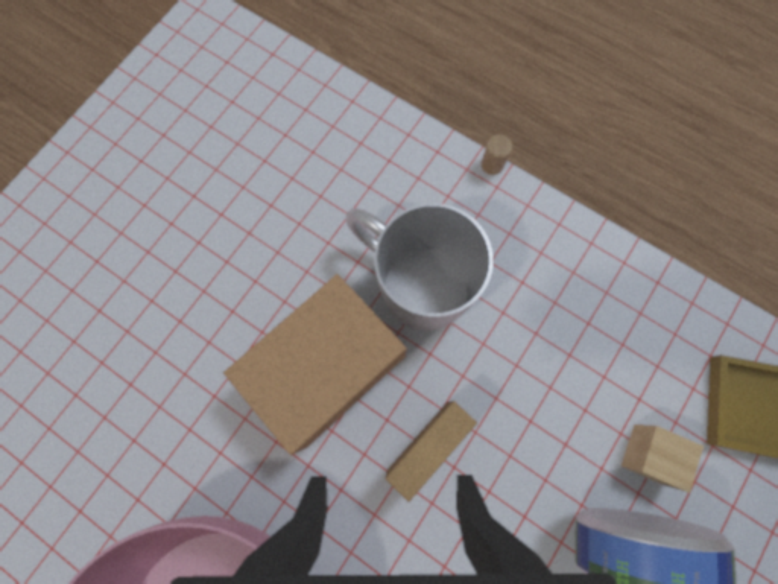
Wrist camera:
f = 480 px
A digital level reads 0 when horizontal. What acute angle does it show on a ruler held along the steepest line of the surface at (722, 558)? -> 30 degrees
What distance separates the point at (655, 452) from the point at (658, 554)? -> 7.6 cm
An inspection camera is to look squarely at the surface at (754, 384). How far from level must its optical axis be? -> 90 degrees
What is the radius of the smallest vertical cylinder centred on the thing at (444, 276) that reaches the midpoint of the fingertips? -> 11.9 cm
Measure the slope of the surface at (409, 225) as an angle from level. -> 88 degrees
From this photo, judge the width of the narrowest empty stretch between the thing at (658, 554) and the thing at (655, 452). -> 1.9 cm
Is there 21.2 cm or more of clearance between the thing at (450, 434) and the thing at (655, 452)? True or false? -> False
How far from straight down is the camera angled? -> 14 degrees
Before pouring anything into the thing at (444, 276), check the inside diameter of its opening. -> 7.1 cm
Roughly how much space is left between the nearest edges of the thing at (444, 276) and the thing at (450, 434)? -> 5.1 cm
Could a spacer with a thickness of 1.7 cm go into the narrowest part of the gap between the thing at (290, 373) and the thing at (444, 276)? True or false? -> False
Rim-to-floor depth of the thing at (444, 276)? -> 7.6 cm
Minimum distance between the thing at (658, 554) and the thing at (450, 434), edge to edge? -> 8.5 cm
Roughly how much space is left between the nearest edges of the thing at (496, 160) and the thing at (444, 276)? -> 7.5 cm
